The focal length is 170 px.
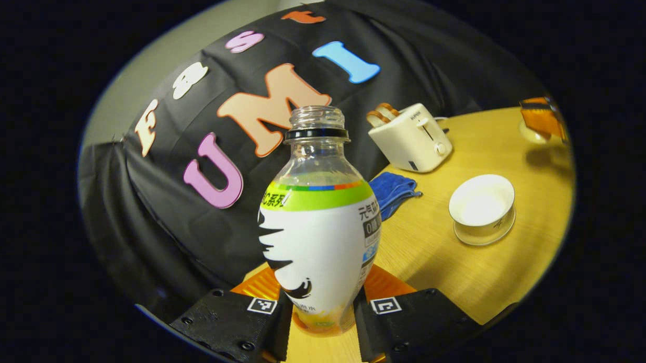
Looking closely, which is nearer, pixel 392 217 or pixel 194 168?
pixel 392 217

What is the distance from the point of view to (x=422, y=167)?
0.34 m

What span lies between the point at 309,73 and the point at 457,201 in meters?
0.70

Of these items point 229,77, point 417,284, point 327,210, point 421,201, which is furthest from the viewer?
point 229,77

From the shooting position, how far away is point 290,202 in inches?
2.72

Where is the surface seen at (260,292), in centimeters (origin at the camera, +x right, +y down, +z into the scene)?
(-4.0, 7.7, 7.7)

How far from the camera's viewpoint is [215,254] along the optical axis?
557 mm

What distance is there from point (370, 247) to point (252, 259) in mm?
713

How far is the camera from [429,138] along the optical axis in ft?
1.04

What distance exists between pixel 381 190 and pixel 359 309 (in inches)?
15.77

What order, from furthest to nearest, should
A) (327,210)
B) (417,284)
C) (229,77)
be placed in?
(229,77) → (417,284) → (327,210)

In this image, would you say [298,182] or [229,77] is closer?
[298,182]

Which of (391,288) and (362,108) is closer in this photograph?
(391,288)

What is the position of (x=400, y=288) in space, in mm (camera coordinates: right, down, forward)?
(49, 76, 76)

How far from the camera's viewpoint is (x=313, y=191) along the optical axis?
70 millimetres

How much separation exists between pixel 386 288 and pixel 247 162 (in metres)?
0.61

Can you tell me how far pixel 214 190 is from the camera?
0.57 metres

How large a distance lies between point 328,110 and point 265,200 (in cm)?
6.2

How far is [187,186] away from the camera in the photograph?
55.3cm

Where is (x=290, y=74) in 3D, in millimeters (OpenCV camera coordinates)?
(-133, -490, 537)

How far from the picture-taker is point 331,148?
0.09 m

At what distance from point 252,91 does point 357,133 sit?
1.522 ft

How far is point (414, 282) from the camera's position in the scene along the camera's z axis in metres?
0.15
